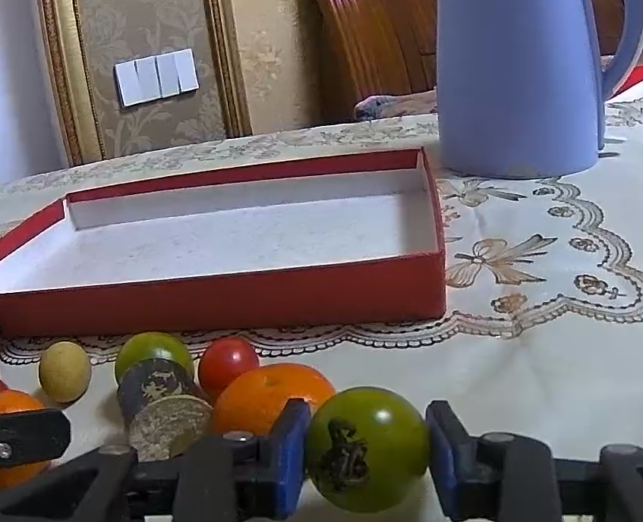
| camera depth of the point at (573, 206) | 0.368 metres |
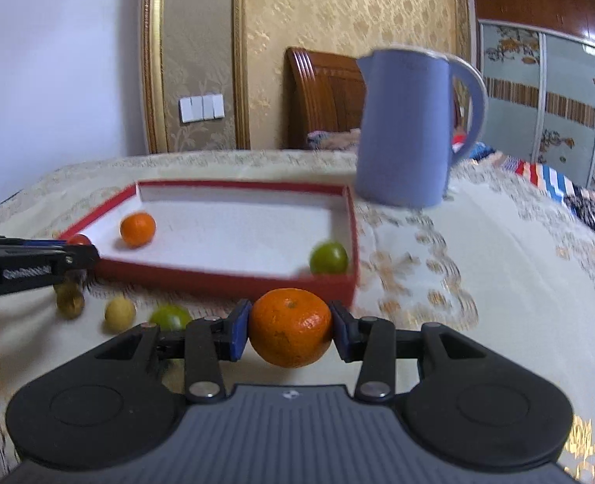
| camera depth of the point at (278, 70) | 1.140 metres |
